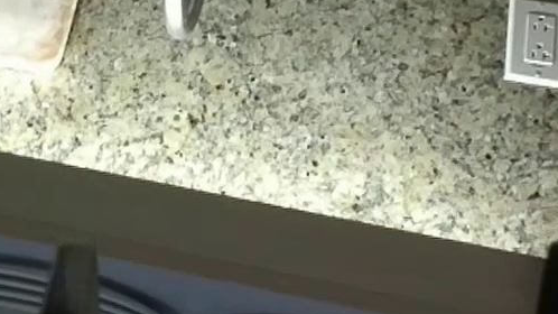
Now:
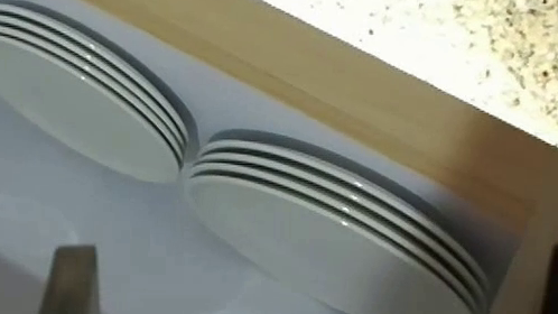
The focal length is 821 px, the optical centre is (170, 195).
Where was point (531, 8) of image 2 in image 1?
[454, 98]
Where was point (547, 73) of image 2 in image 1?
[489, 155]
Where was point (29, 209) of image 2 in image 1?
out of view
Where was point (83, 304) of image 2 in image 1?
on the gripper
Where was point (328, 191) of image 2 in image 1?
out of view
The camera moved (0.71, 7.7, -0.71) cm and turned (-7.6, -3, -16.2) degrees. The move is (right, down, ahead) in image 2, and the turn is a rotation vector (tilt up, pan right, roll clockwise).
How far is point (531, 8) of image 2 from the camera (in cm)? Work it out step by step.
Same point in image 1: (454, 98)
Lens distortion: small
Without the rotation = (454, 98) rotated by (7.6, 3, 16.2) degrees = (541, 77)
Shift in y = 77 - 8 = 69 px
Pixels from centre = 77 - 195 = -118 px
Depth = (focal length * move down - pixels from centre * move ahead) / shift = (821 * 7.7 - (-118) * (-0.71)) / 69 = (6321.7 - 83.78) / 69 = 6237.92 / 69 = 90.4 cm
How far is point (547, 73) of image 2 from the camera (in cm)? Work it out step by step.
Same point in image 1: (489, 155)
Lens distortion: small
Without the rotation = (489, 155) rotated by (7.6, 3, 16.2) degrees = (556, 144)
Shift in y = 144 - 73 = 71 px
Pixels from centre = 144 - 195 = -51 px
Depth = (focal length * move down - pixels from centre * move ahead) / shift = (821 * 7.7 - (-51) * (-0.71)) / 71 = (6321.7 - 36.21) / 71 = 6285.49 / 71 = 88.5 cm
